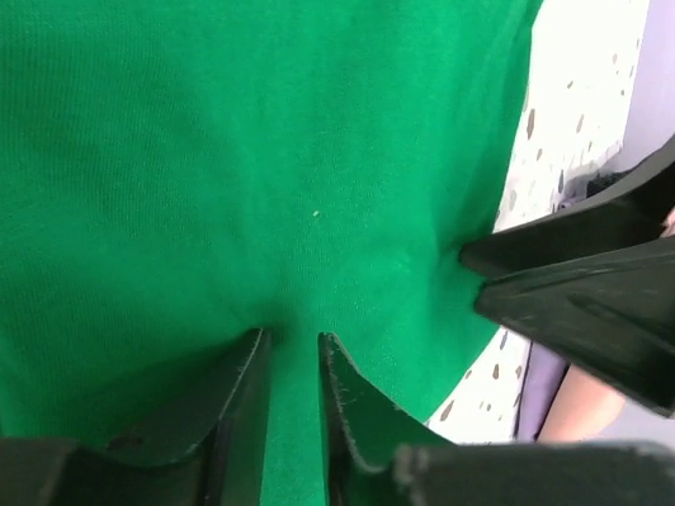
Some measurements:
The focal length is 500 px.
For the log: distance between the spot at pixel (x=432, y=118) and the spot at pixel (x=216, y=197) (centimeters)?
I'd say 10 centimeters.

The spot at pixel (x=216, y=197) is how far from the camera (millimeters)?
The spot at pixel (x=216, y=197) sits about 112 millimeters away.

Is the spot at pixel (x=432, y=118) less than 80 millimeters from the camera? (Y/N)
N

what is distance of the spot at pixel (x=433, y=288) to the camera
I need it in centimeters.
It's 22 centimeters away.

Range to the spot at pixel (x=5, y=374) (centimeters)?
It's roughly 8 centimeters from the lens.

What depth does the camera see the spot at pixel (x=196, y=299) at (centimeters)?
Approximately 12 centimeters.

